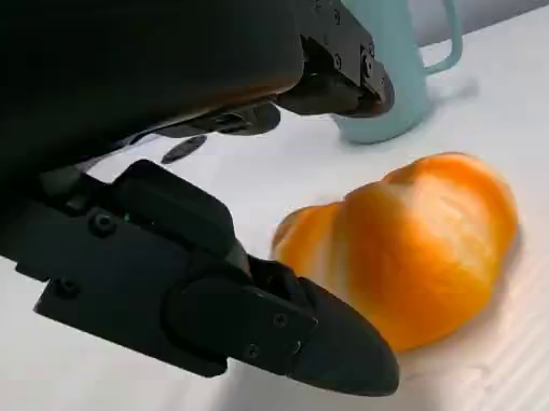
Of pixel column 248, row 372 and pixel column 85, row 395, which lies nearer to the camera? pixel column 248, row 372
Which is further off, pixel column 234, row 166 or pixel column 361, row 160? pixel column 234, row 166
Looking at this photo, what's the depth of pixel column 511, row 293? 162 millimetres
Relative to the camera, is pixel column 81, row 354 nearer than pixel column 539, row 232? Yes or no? no
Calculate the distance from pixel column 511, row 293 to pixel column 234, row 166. 303 millimetres
